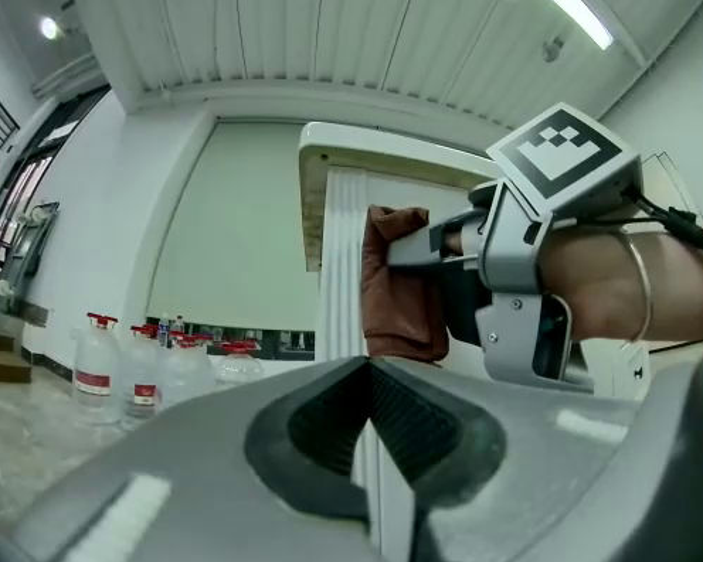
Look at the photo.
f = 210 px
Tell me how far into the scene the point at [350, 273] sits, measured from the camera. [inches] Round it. 9 in.
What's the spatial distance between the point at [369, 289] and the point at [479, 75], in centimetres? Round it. 268 cm.
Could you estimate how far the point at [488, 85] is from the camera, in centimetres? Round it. 143 cm.
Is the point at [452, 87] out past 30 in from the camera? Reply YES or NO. YES.
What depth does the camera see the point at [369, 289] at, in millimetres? 189 mm.
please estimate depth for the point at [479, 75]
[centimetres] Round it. 135 cm.
